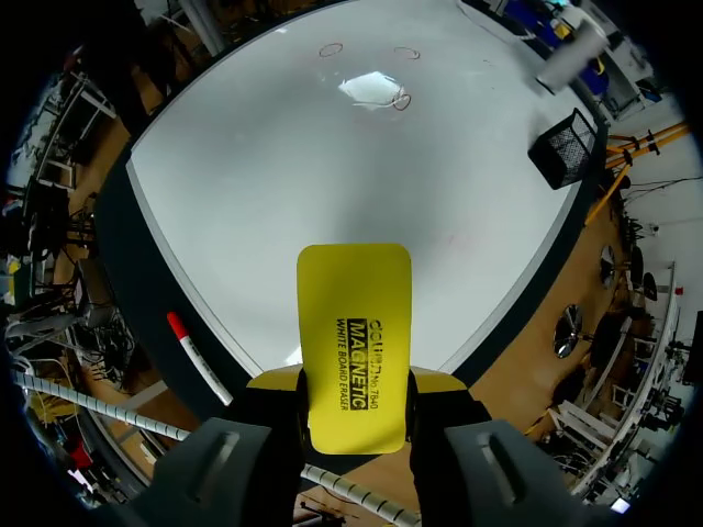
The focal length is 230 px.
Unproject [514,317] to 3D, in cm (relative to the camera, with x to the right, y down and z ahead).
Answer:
(19.8, 6.2, 23.7)

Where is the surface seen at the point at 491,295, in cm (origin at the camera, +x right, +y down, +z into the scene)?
(15.4, 3.1, 23.3)

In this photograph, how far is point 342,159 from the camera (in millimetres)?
228

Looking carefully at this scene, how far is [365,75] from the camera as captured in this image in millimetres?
229

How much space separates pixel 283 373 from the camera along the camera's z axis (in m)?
0.09

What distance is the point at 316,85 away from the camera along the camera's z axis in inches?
8.96

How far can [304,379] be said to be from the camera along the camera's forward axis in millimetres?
88

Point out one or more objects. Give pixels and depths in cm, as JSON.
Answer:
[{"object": "eraser", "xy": [354, 342], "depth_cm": 8.7}]

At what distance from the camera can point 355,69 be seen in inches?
9.00

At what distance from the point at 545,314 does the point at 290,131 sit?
0.41 m

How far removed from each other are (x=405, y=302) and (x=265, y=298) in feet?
0.59

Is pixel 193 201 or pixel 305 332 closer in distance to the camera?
pixel 305 332

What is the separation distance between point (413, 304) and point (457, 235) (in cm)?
8.8

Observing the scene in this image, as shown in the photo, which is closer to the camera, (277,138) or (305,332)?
(305,332)

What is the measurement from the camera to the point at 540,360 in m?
0.24

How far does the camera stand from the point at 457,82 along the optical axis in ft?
0.76

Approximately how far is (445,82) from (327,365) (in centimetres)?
36.3
